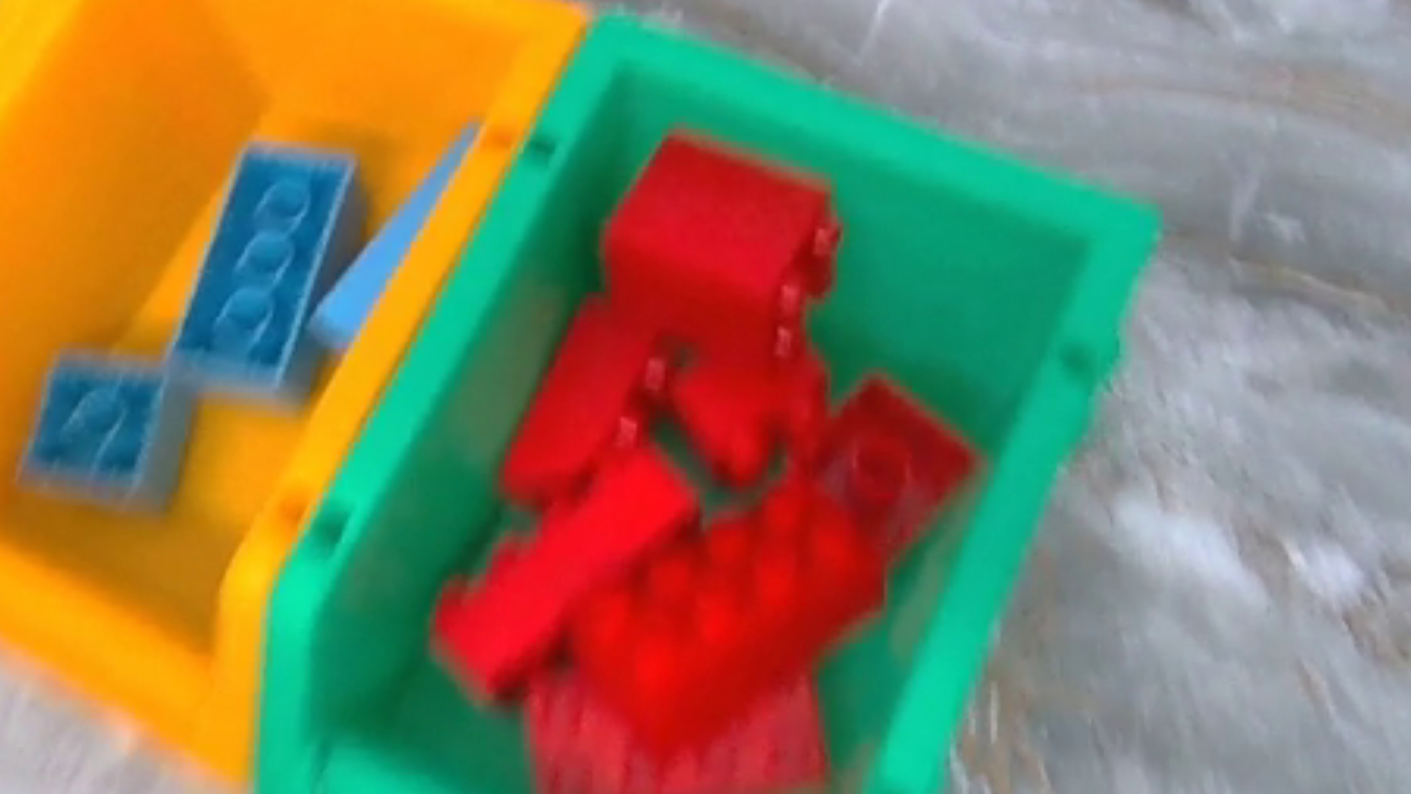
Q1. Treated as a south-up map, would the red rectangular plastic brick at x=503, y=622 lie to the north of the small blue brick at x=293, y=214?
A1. yes

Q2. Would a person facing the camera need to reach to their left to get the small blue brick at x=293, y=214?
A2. no

